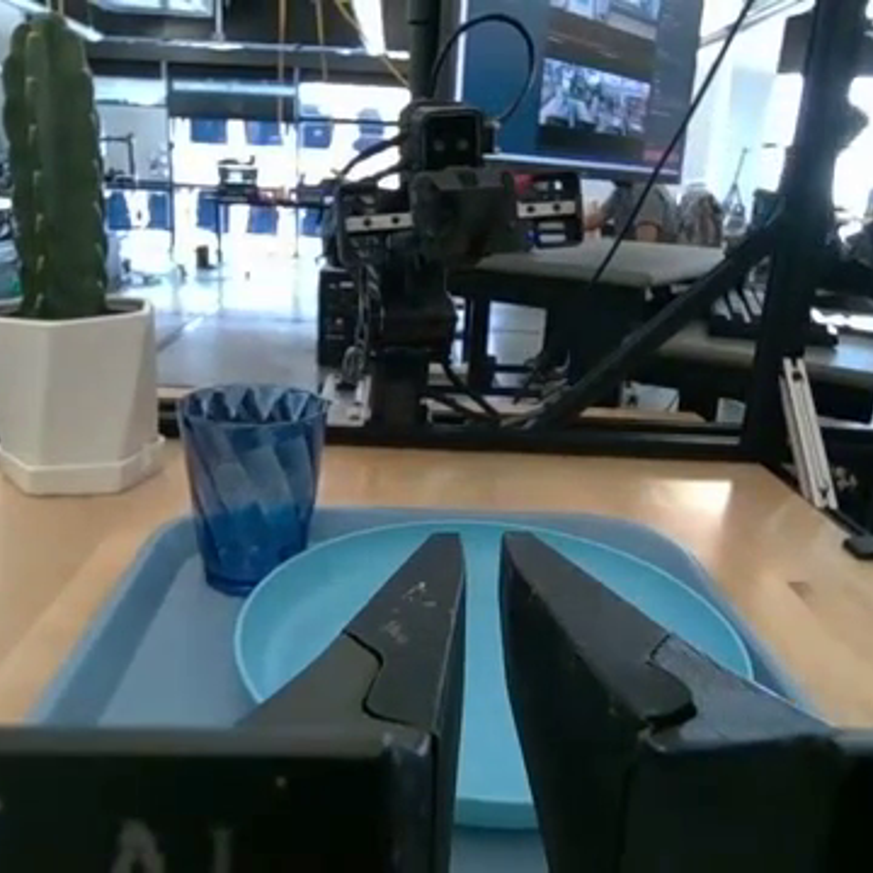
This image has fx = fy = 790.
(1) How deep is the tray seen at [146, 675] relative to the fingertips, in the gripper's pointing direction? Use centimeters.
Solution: 23.0 cm
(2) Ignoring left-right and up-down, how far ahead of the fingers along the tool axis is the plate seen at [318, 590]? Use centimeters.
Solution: 28.5 cm
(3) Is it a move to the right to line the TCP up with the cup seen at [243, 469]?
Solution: no
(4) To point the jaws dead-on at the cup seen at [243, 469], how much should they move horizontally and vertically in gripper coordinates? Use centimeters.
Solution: left: 10.4 cm and down: 10.5 cm
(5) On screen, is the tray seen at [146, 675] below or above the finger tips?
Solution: below
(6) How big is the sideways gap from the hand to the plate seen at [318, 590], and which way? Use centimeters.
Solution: left: 6.4 cm
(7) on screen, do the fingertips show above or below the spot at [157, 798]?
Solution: above
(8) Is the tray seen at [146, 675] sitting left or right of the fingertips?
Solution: left
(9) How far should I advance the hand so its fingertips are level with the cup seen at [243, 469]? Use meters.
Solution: 0.304 m
